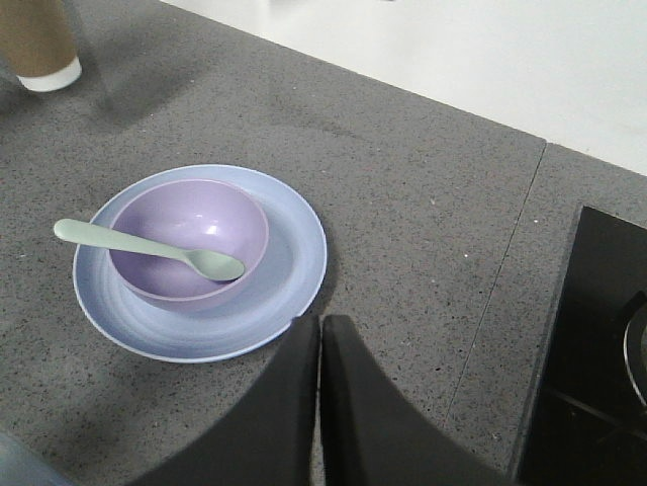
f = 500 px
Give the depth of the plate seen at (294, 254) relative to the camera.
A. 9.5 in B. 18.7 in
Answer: B
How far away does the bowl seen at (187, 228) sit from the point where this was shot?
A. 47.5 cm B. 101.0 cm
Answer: A
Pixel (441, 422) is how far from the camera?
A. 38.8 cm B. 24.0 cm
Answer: A
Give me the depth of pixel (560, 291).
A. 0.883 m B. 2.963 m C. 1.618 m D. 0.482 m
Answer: D
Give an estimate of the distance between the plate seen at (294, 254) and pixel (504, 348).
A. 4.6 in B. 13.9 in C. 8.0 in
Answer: C
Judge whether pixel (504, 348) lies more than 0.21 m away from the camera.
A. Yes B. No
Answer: A
